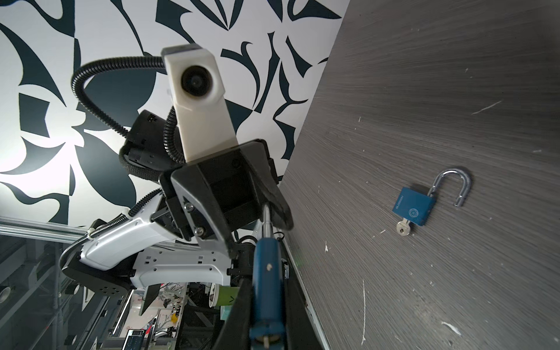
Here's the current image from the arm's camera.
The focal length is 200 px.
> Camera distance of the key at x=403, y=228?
It's roughly 252 millimetres from the lens.
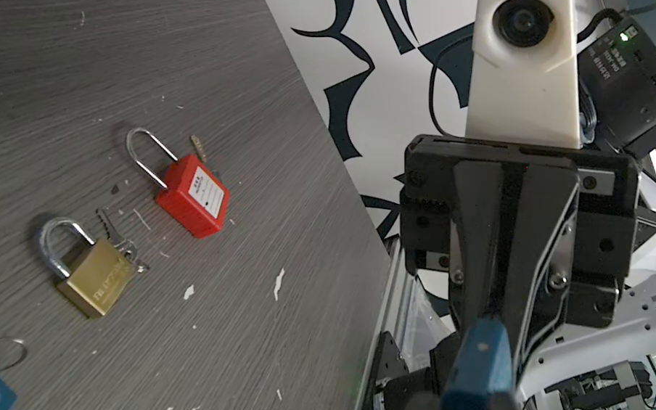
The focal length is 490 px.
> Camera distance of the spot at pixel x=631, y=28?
It's roughly 222 millimetres from the lens.
